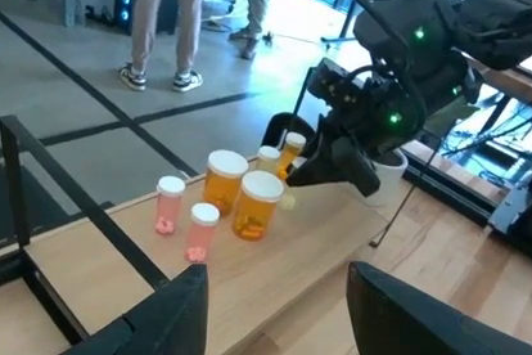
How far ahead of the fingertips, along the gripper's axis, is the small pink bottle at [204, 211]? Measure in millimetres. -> It's 269 mm.
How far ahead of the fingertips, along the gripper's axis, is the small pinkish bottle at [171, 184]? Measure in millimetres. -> It's 296 mm.
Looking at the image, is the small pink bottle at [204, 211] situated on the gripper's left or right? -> left
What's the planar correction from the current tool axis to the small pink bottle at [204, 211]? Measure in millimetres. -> The alignment correction needed for the small pink bottle at [204, 211] in gripper coordinates is 43 mm to the left and 79 mm down.
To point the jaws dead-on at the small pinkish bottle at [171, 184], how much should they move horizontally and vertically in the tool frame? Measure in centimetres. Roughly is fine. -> To line the gripper up with the small pinkish bottle at [171, 184] in its own frame, it should move 8 cm to the left and 6 cm down.
